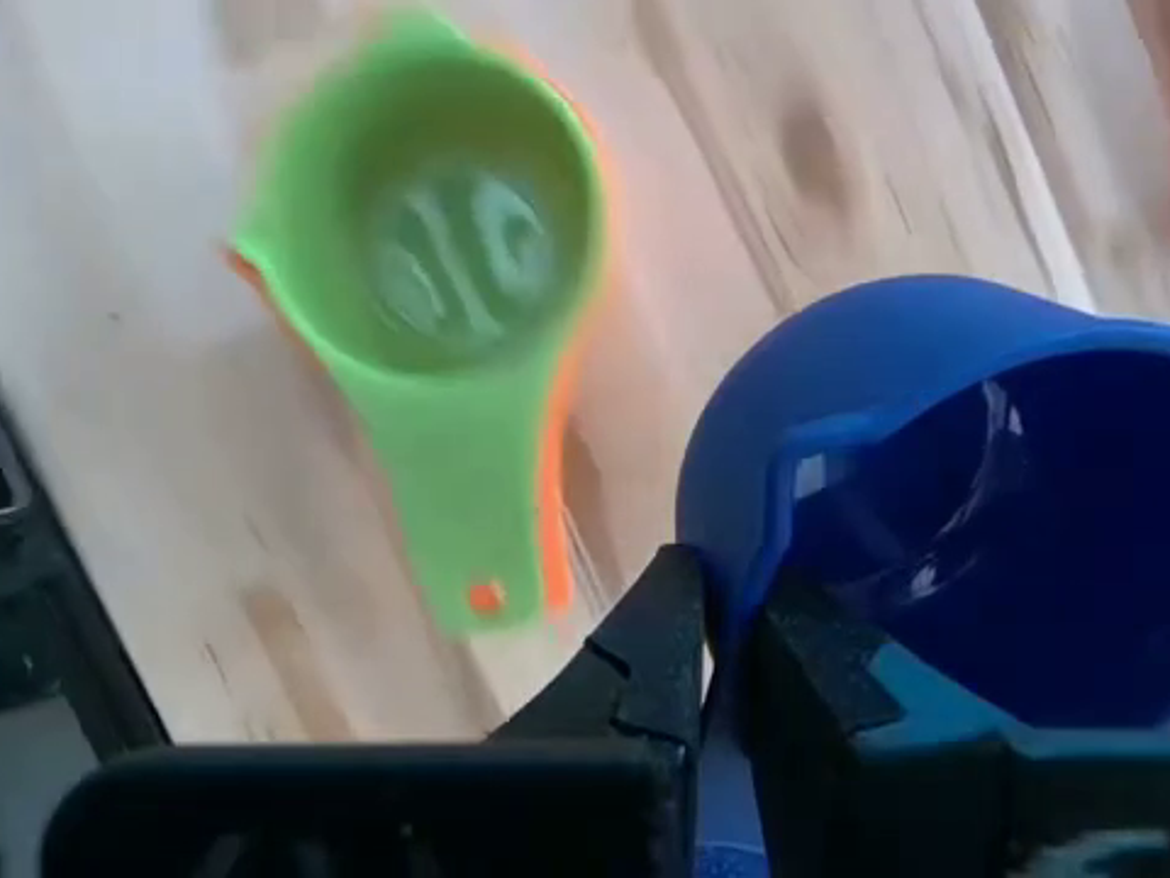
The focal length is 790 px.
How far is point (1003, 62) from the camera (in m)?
0.241
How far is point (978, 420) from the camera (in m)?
0.135
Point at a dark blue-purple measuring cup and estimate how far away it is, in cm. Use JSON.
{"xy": [993, 537], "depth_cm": 13.9}
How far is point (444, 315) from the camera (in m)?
0.223
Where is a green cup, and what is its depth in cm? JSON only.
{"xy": [435, 245], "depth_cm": 22.2}
